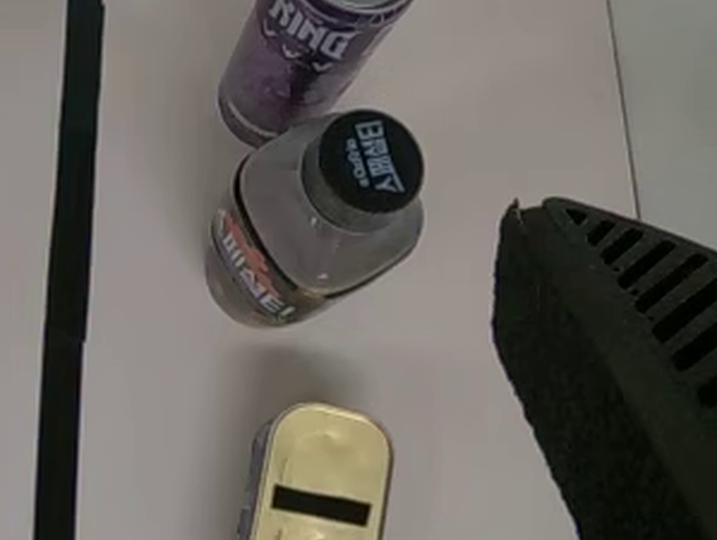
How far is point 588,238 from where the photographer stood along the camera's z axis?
108 millimetres

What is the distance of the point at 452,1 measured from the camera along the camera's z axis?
0.549m

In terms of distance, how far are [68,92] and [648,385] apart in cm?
42.8

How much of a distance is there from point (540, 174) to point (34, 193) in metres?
0.276

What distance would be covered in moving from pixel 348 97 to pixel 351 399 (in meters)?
0.162

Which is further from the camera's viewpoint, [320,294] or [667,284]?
[320,294]

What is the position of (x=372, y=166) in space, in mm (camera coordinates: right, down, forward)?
(4, -36, 324)

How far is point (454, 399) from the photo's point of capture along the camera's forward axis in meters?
0.492

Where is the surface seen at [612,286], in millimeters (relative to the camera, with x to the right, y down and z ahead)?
(25, 1, 99)

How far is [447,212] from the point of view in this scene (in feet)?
1.692

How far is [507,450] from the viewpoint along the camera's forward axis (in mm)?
495

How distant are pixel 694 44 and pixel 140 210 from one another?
306 mm

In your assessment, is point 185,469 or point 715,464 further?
point 185,469

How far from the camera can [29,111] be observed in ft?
1.492

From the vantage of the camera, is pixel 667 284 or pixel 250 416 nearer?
pixel 667 284

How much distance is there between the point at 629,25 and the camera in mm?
566

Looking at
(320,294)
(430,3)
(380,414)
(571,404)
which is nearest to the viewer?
(571,404)

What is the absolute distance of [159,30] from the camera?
0.487 m

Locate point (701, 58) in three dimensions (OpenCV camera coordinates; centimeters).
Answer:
(17.9, -11.2, 51.0)

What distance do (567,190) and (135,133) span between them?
0.242 meters

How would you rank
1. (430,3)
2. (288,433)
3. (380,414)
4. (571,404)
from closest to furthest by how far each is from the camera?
(571,404) < (288,433) < (380,414) < (430,3)

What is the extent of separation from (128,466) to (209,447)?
0.039m

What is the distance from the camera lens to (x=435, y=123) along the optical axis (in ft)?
1.726
